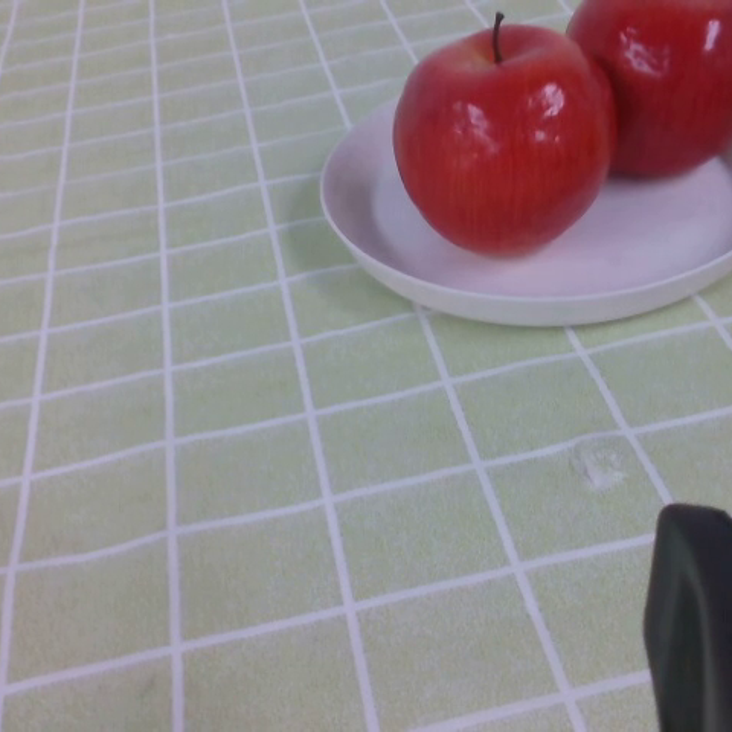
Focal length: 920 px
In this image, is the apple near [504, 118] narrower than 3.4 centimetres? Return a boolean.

false

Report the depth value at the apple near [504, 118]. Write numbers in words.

thirty centimetres

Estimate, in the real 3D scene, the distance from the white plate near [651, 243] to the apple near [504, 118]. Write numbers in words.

nine centimetres

